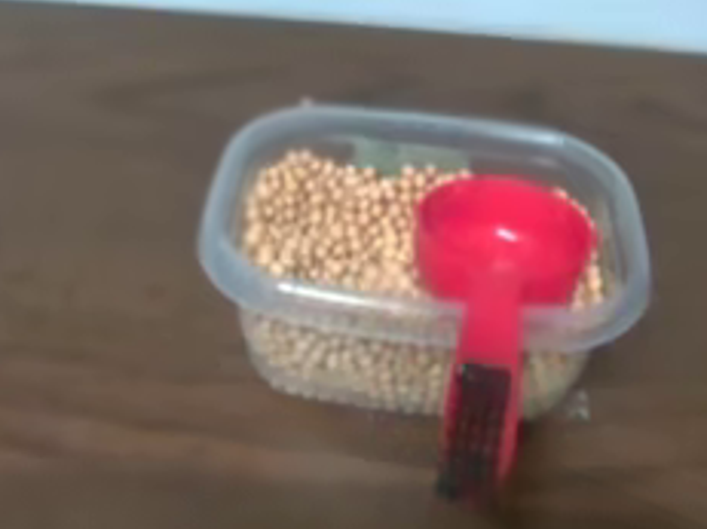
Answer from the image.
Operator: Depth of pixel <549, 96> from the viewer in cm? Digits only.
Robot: 56.6
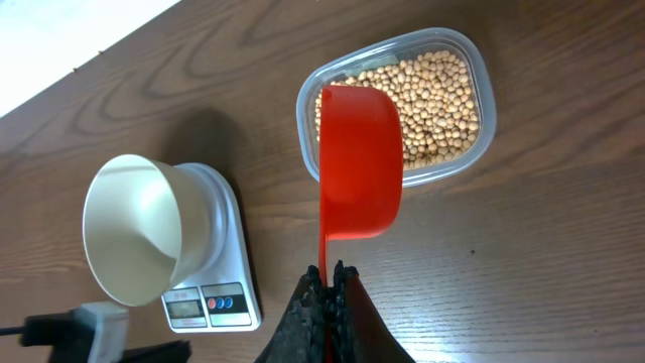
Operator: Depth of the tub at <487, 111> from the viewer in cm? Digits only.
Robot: 23.7
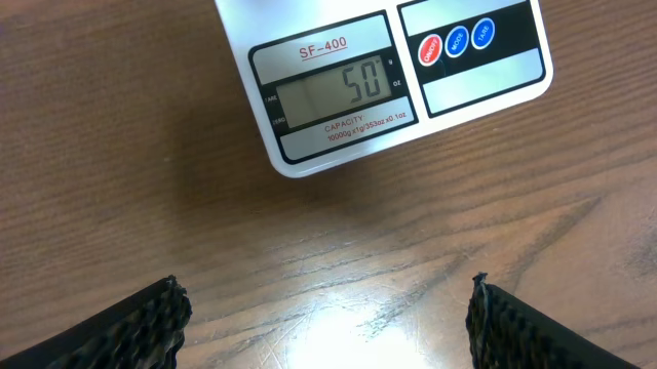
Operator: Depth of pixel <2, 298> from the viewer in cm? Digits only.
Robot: 15.1
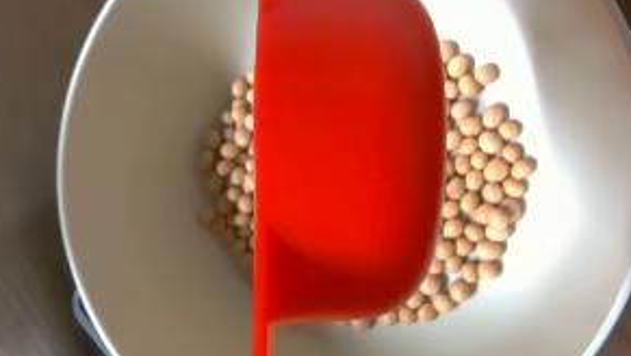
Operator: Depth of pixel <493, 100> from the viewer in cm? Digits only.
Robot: 23.8
